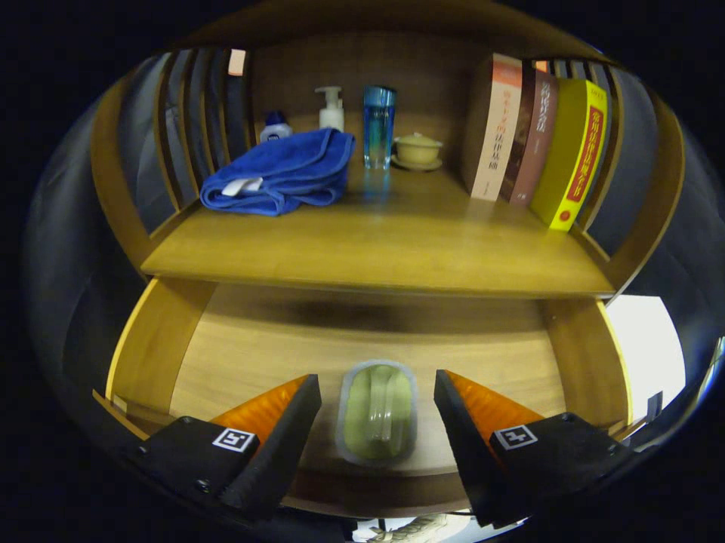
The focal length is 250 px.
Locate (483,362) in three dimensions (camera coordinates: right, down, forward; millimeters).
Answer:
(148, 127, 257)

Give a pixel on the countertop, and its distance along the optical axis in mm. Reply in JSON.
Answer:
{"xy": [376, 241], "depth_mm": 229}

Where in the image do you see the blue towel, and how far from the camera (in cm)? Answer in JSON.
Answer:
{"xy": [282, 173], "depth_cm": 25.5}

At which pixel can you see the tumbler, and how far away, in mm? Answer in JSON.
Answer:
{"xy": [378, 124], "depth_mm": 344}

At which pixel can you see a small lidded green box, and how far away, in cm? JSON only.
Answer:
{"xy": [377, 412], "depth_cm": 20.8}

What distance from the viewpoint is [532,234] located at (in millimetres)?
247

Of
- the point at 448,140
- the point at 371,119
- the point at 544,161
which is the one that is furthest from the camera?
the point at 448,140

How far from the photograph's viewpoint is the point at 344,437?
0.639ft

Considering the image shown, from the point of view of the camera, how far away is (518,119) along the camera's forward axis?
23.2 cm

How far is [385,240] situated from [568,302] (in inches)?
10.14

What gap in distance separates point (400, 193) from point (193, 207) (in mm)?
307

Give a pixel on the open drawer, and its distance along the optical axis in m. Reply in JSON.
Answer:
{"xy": [248, 354], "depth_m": 0.271}

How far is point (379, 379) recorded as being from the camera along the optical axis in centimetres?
23.4

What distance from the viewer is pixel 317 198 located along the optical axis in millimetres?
274

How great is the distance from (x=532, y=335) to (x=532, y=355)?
0.116 feet

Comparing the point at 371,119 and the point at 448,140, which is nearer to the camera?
the point at 371,119

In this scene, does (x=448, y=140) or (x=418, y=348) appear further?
(x=448, y=140)

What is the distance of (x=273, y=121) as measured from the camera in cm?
35.5

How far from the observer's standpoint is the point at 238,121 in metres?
0.34

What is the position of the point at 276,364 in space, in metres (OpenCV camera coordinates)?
(-0.105, 0.126, 0.263)

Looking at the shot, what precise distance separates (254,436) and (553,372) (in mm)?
349

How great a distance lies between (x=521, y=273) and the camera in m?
0.20
